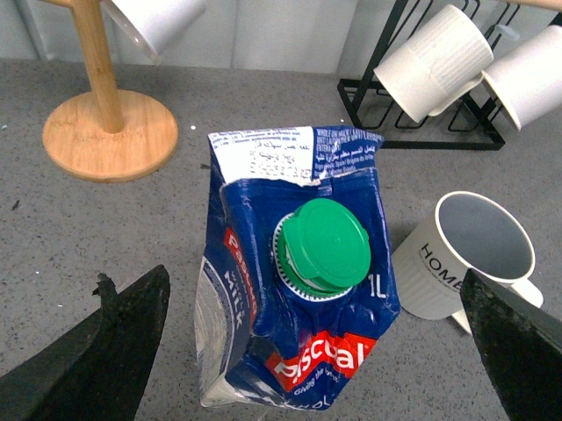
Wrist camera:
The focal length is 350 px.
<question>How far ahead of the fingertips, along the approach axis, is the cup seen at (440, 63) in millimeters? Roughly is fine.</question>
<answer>303 millimeters</answer>
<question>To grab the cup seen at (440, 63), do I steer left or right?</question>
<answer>Right</answer>
